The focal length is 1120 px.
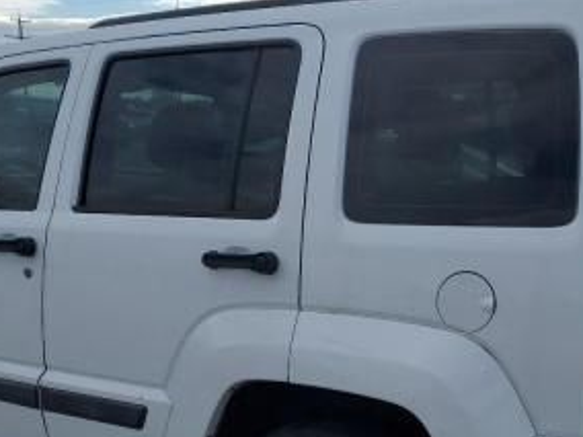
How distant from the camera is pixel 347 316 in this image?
9.91 feet

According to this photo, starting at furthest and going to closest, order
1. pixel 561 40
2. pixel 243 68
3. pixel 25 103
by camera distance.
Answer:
pixel 25 103, pixel 243 68, pixel 561 40

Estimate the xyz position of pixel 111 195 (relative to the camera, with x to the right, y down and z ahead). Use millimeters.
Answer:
(-586, -72, 3683)

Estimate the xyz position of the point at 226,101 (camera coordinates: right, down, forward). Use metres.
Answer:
(-0.20, -0.35, 3.46)

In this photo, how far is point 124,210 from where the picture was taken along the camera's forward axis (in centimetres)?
362

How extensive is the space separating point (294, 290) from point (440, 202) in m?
0.49

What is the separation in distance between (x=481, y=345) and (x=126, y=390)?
1.28 m

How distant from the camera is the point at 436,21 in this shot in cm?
305

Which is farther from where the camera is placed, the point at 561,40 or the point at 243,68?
the point at 243,68

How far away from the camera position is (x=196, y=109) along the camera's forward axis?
355 cm

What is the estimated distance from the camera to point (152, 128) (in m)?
3.64

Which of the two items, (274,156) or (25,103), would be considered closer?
(274,156)

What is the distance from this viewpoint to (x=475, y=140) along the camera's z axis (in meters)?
2.94

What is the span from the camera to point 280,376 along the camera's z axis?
10.1ft

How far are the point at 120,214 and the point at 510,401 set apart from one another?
1.47 m

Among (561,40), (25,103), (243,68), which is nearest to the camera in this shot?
(561,40)

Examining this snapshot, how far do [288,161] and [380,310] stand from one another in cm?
54

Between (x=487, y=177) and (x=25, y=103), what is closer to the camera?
(x=487, y=177)

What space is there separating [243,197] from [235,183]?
60 mm

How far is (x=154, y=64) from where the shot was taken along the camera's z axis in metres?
3.70

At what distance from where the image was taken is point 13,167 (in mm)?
4016

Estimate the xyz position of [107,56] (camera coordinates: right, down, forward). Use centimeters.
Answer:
(-61, -54, 382)

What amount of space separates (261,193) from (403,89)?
0.51 m
